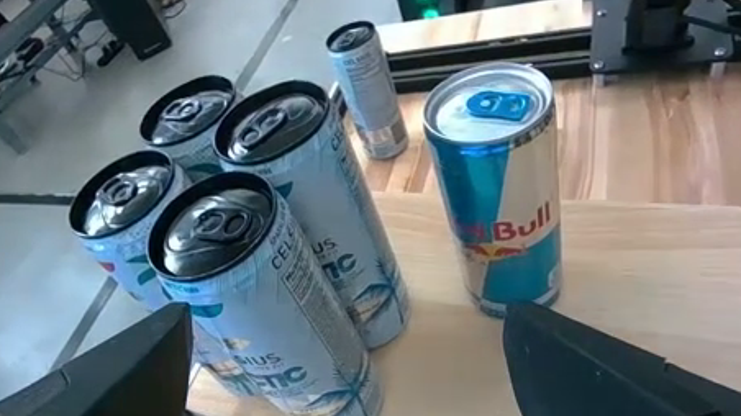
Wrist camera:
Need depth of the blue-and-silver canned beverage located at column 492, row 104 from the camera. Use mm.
~224 millimeters
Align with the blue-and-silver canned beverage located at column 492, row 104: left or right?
Right
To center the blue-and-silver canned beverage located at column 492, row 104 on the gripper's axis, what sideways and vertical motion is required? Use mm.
Right 72 millimeters, then up 32 millimeters
